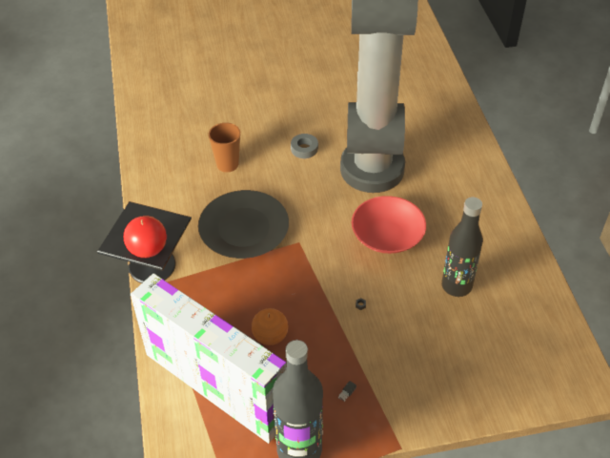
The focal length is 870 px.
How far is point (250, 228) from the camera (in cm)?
177.2
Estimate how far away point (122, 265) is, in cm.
290.3
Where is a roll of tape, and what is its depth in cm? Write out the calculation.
Location: (304, 151)
Edge pixels: (291, 145), (317, 145)
Size in the image = 317 - 291 = 26 px
Physical size: about 5.8 cm
Depth = focal length * physical size / size in the image = 870 * 5.8 / 26 = 194.1 cm
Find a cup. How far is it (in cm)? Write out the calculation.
Location: (225, 146)
Edge pixels: (223, 123), (223, 171)
Size in the image = 171 - 123 = 48 px
Physical size: about 10.2 cm
Depth = focal length * physical size / size in the image = 870 * 10.2 / 48 = 184.9 cm
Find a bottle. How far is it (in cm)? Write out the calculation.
Location: (463, 251)
Edge pixels: (449, 243), (481, 250)
Size in the image = sqrt((481 - 449)^2 + (250 - 243)^2) = 33 px
Physical size: about 5.7 cm
Depth = focal length * physical size / size in the image = 870 * 5.7 / 33 = 150.3 cm
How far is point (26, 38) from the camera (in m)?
3.715
